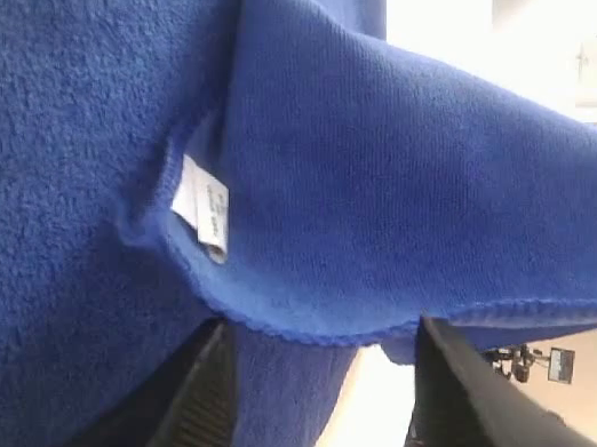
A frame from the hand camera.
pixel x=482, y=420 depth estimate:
9.0 cm.
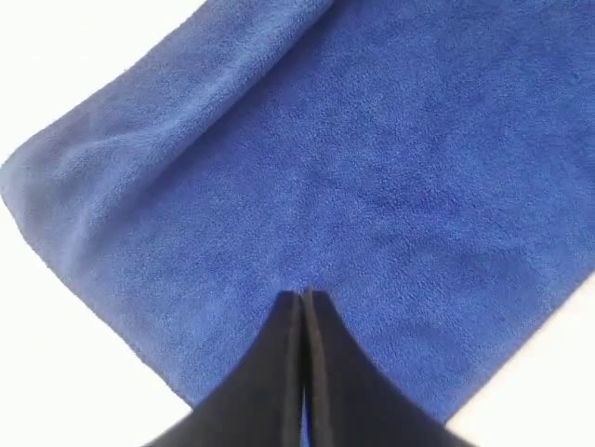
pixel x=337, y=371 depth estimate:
7.9 cm.
